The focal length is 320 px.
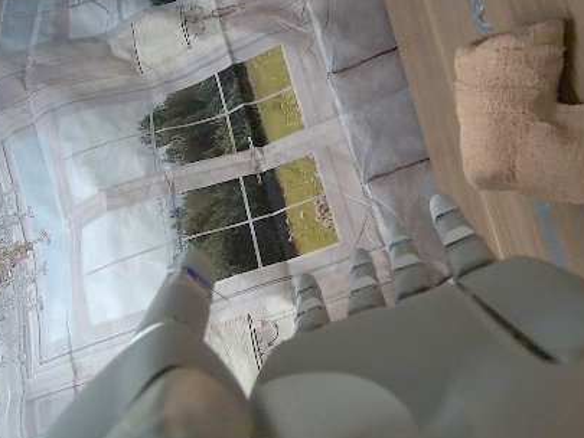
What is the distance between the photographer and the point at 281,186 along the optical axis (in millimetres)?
530

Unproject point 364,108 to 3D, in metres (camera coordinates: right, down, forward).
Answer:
(0.121, -0.166, 0.525)

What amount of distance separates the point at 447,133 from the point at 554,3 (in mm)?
220

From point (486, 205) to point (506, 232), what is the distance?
0.040 meters

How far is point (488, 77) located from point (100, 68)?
2.298ft

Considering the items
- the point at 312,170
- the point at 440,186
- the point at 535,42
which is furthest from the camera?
the point at 312,170

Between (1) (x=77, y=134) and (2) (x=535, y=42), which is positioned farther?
(1) (x=77, y=134)

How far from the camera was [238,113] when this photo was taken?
0.577m

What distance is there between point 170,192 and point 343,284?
309 mm

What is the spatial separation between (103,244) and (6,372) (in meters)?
0.313

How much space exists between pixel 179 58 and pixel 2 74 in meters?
0.352

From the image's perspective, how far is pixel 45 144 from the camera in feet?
2.037

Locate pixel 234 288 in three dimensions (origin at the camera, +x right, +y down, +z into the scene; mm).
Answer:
(-85, 97, 488)

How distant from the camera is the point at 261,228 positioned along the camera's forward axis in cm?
51.4

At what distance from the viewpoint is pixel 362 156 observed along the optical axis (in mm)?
511

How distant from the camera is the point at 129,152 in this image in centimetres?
57.0

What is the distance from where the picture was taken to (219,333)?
1.580 feet

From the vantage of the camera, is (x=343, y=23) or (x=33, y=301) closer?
(x=343, y=23)

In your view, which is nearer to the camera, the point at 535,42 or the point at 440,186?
the point at 535,42

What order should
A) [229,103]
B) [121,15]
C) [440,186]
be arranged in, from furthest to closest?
[121,15] → [229,103] → [440,186]

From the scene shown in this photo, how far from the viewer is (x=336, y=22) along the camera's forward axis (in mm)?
564

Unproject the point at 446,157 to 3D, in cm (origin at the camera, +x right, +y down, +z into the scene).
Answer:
(20.2, -7.3, 40.3)

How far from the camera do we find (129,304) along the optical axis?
0.511 meters
